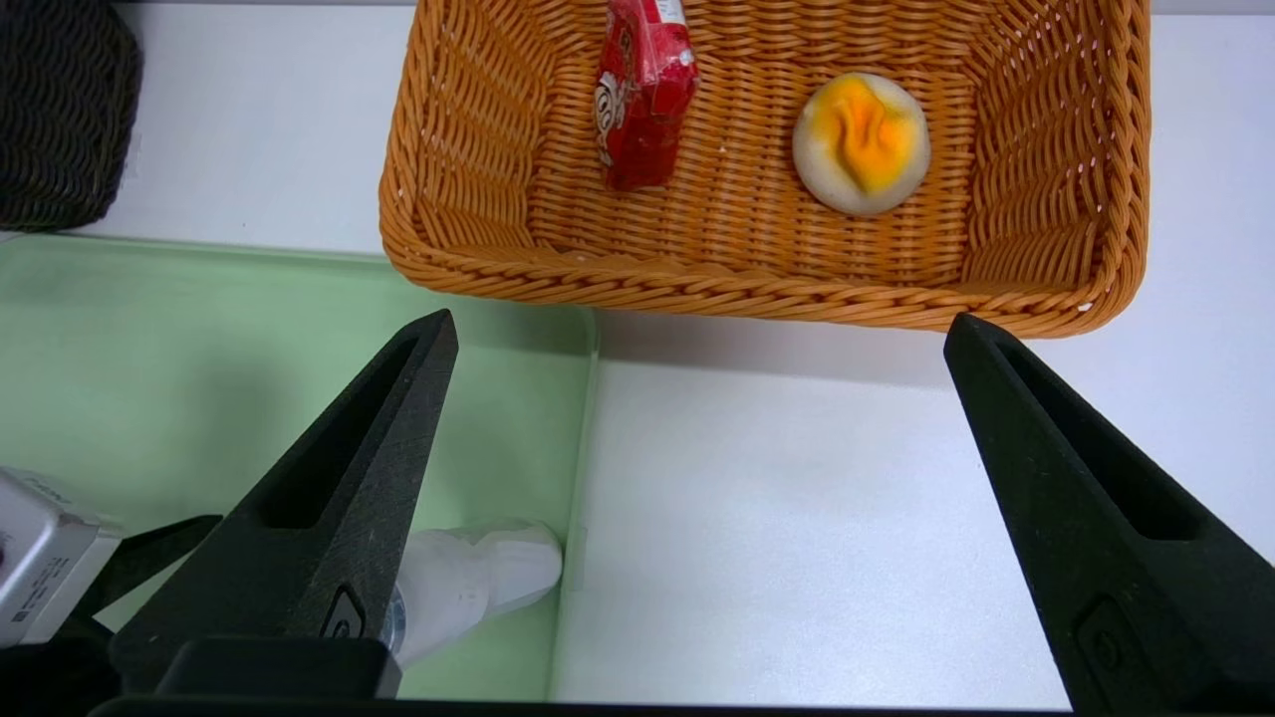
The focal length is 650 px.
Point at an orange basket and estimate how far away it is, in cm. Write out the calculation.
Pixel: (757, 289)
Edge pixels: (383, 169), (1149, 169)
Size in the image = 1149 - 383 = 766 px
Physical size ≈ 29.6 cm
Distance from the camera = focal length · physical size / size in the image = 650 · 29.6 / 766 = 25.1 cm
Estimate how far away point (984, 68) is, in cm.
31.5
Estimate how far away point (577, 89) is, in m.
0.354
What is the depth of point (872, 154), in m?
0.289
